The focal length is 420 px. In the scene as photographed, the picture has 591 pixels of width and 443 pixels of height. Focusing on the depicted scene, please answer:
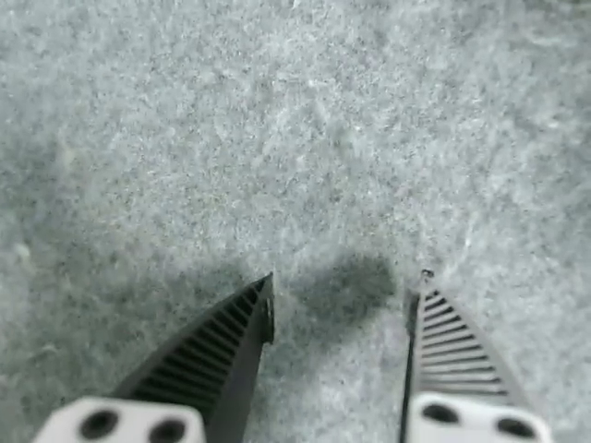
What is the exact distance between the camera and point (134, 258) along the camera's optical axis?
144 millimetres

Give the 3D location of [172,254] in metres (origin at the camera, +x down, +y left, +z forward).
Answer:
(0.011, 0.042, 0.142)

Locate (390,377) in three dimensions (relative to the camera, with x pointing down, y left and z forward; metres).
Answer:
(0.049, -0.029, 0.130)

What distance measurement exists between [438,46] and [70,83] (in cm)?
13.1

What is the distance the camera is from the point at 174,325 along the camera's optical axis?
0.140 meters

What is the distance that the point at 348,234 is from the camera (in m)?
0.136

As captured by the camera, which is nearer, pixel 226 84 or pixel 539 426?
pixel 539 426

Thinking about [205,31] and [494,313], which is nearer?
[494,313]

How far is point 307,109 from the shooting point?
0.464 feet

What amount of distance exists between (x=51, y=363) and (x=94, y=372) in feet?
0.054

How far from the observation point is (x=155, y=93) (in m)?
0.149

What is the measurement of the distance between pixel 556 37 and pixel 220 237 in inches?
4.99

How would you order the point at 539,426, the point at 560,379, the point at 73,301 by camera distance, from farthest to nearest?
the point at 73,301 > the point at 560,379 > the point at 539,426

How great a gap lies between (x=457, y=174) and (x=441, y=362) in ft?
0.221

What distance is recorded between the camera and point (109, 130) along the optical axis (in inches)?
5.89

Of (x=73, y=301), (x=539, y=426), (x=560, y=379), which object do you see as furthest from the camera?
(x=73, y=301)

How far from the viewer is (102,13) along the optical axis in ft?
0.507

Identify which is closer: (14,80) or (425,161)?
(425,161)

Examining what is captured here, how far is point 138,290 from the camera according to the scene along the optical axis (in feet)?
0.467

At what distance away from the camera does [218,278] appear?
0.139 meters

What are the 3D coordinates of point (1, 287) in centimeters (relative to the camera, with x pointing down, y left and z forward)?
(2.4, 10.5, 14.9)

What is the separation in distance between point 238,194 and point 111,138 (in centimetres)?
5.1
